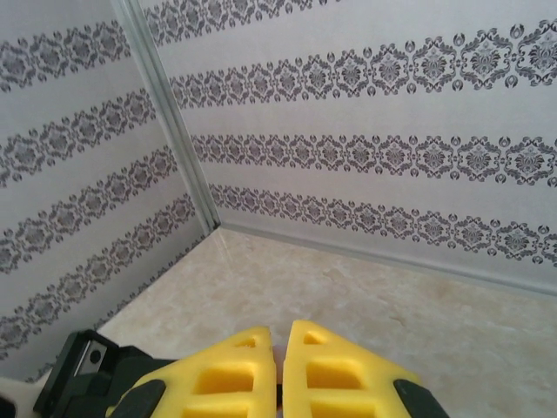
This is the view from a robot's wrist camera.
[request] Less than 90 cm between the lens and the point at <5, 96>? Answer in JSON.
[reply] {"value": true}
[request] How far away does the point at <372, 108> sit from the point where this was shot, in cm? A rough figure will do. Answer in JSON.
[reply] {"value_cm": 54}
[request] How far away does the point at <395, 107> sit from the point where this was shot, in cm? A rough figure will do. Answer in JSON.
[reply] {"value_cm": 52}
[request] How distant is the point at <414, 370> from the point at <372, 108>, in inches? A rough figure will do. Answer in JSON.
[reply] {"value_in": 15}
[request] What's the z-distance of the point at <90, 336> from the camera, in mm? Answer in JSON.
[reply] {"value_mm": 158}
